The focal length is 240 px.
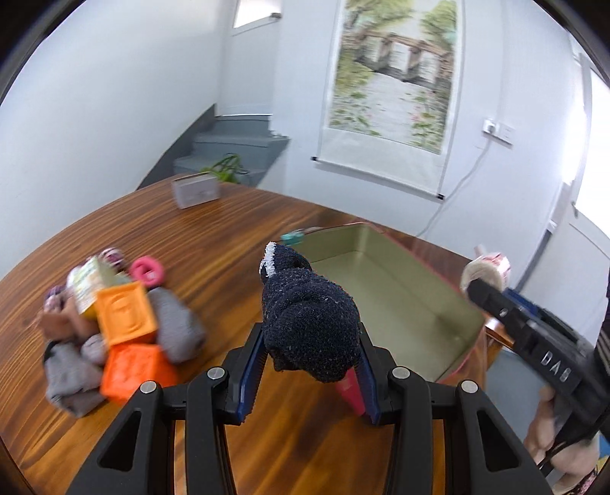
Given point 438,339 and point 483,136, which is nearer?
point 438,339

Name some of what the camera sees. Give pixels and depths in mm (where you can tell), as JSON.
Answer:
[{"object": "small grey card box", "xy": [196, 190], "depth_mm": 494}, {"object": "striped brown wooden table", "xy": [214, 243], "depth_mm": 387}, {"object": "pink outer wall", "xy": [351, 392], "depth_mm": 187}, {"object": "pink ring-shaped toy", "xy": [146, 270]}]

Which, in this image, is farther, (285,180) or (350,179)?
(285,180)

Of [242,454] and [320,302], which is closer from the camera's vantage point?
[320,302]

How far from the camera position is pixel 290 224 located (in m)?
0.461

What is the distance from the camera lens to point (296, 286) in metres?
0.097

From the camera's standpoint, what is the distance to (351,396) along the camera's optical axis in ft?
0.626

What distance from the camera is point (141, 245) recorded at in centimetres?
36.7

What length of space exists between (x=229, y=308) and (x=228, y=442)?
16.2 cm

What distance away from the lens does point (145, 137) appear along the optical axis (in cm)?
129.0

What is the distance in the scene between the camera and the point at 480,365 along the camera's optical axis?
0.222 meters

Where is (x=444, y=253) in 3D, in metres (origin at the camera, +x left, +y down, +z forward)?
(-0.284, -0.030, 0.433)

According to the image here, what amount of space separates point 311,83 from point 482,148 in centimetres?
104.8

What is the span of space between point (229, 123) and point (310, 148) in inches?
35.68

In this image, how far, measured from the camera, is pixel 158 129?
1.355 metres

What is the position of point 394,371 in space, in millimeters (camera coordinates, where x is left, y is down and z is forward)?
(-30, 37, 74)

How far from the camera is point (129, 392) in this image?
127mm

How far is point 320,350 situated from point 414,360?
20.2 centimetres
